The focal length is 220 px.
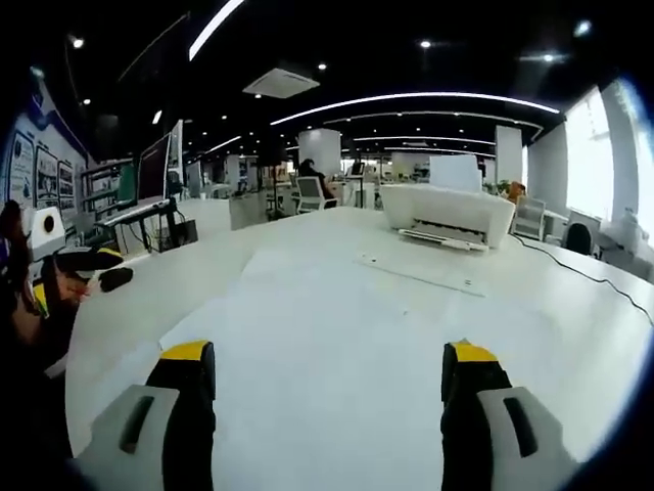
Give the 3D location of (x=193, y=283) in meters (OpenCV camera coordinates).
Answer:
(-0.252, 0.066, 0.344)

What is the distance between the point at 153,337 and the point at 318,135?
19.132 feet

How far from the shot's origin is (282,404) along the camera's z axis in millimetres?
145

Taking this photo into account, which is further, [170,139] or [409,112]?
[409,112]

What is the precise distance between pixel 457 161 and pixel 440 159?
7.5cm

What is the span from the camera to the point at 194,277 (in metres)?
0.367

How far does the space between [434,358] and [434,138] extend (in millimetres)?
6216

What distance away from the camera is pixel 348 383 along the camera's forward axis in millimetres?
168

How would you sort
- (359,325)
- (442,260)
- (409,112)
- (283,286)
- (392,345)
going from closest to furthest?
(392,345), (359,325), (283,286), (442,260), (409,112)

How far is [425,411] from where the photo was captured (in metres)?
0.127

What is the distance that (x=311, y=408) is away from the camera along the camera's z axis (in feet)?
0.467

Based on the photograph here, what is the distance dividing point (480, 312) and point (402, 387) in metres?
0.179

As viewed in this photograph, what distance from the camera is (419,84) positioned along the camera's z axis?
2791 mm

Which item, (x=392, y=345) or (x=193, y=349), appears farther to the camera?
(x=392, y=345)

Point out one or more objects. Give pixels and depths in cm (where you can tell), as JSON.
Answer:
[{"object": "cable", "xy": [582, 275]}, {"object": "printer", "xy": [450, 214], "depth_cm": 56.4}, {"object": "papers", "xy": [336, 339], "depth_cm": 22.8}]

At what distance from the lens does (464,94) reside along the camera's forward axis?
2.424m

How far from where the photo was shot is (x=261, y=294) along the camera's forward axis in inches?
12.63

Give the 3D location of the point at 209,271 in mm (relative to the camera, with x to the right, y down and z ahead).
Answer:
(-244, 48, 396)
